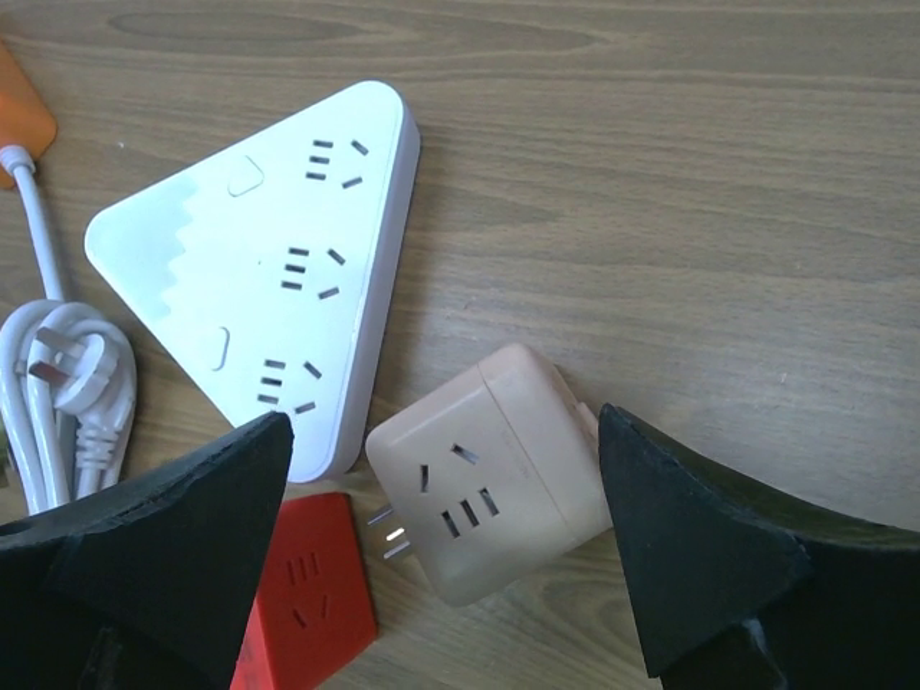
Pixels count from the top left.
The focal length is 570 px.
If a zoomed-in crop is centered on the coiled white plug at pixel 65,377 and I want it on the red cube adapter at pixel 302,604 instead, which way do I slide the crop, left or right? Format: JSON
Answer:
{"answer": "right"}
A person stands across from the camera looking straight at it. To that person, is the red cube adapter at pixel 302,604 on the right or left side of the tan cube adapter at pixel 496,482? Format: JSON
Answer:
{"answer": "right"}
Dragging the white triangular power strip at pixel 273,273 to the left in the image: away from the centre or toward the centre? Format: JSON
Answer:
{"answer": "away from the centre"}
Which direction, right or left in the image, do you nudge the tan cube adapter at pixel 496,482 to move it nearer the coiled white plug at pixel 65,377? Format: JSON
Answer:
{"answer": "left"}
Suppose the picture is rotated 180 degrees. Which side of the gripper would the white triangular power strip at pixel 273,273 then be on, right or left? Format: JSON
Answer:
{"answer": "right"}
